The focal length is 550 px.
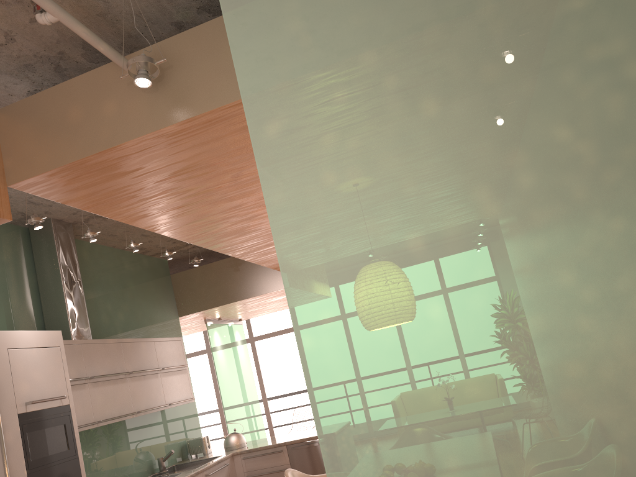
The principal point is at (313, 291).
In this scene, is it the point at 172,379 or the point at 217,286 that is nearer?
the point at 172,379

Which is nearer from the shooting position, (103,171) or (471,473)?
(471,473)

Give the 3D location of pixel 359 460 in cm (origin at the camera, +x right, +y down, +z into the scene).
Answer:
(9, 33, 106)

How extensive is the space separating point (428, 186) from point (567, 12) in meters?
0.40

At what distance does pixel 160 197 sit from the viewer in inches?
129

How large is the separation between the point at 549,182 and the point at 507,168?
0.26 feet

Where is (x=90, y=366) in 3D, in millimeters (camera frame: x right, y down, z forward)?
(-1908, 641, 4688)

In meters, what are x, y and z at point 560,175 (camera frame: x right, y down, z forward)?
(0.45, -0.21, 1.00)

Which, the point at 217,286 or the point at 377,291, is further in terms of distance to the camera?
the point at 217,286

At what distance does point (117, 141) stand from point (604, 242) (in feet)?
7.13

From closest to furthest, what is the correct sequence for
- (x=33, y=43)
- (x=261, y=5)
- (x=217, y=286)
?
1. (x=261, y=5)
2. (x=33, y=43)
3. (x=217, y=286)

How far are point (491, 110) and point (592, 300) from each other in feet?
1.30

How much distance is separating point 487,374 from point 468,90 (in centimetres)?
54

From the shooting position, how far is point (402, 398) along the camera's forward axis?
1050mm

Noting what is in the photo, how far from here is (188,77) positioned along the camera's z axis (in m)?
2.43

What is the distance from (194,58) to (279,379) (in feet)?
30.6

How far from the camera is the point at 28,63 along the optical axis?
2738 mm

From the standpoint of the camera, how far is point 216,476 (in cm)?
558

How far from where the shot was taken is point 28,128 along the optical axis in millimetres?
2654

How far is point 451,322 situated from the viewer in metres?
1.03

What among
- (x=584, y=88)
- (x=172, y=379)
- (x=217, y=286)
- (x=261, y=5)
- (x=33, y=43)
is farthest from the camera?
(x=217, y=286)

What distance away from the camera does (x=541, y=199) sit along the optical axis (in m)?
1.01

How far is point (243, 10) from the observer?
3.93ft
